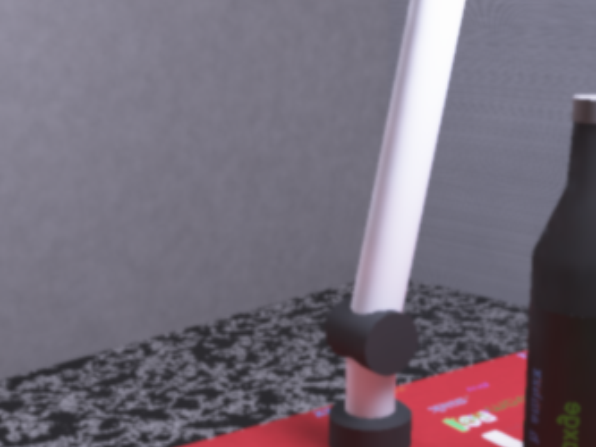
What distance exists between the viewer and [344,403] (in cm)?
83.1

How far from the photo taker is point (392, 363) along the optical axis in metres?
0.785

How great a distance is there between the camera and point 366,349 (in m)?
0.768

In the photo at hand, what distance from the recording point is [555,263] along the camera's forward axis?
2.243 feet

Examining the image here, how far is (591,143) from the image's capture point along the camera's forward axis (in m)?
0.677

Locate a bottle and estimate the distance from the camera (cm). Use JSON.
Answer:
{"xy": [578, 328], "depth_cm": 68.2}
